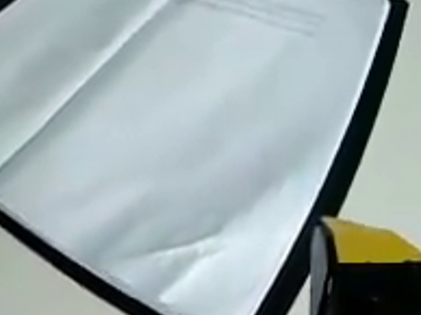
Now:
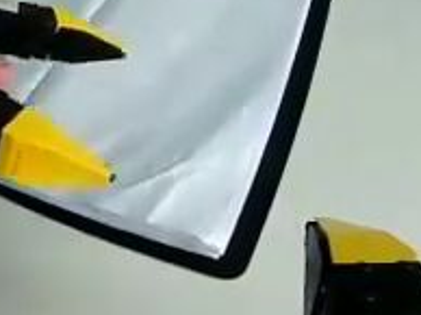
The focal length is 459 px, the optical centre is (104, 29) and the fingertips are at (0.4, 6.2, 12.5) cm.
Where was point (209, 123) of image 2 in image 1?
[244, 192]
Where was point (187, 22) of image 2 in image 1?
[234, 64]
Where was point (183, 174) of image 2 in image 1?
[207, 251]
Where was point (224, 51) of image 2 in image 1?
[271, 105]
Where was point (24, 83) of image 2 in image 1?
[45, 105]
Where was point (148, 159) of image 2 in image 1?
[171, 225]
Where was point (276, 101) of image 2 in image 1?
[321, 174]
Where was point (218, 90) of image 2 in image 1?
[258, 152]
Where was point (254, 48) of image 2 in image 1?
[304, 107]
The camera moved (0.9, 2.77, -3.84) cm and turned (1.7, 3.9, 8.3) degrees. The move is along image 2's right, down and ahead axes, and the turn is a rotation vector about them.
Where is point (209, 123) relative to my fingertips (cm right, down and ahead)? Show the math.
Same point in image 1: (244, 192)
Lens distortion: too large to triangulate
Depth by eye ≈ 27.2 cm
Right of the camera ≈ 6.4 cm
Down from the camera ≈ 5.7 cm
Offset = (right, down, depth) - fingertips = (6.4, 5.7, 27.2) - (0.4, 6.2, 12.5) = (6.0, -0.5, 14.7) cm
Would the fingertips close on that exact spot? no
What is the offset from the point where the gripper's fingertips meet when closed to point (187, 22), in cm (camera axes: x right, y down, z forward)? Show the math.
Same point in image 1: (234, 64)
Lens distortion: small
Corrected for the turn = (234, 64) rotated by (-1.7, -3.9, -8.3) degrees = (206, 60)
Parallax in y = 60 - 22 = 38 px
Pixels from centre = 60 - 29 = 31 px
Depth = (focal length * move down - pixels from centre * move ahead) / parallax = (459 * 2.77 - 31 * (-3.84)) / 38 = (1271.43 - (-119.04)) / 38 = 1390.47 / 38 = 36.6 cm
Right of the camera = (x - centre x) * depth / focal length = (187 - 104) * 36.6 / 459 = 6.6 cm
Down from the camera = (y - centre y) * depth / focal length = (22 - 29) * 36.6 / 459 = -0.6 cm
Offset = (right, down, depth) - fingertips = (6.6, -0.6, 36.6) - (0.4, 6.2, 12.5) = (6.2, -6.8, 24.1) cm
Would the fingertips close on that exact spot? no
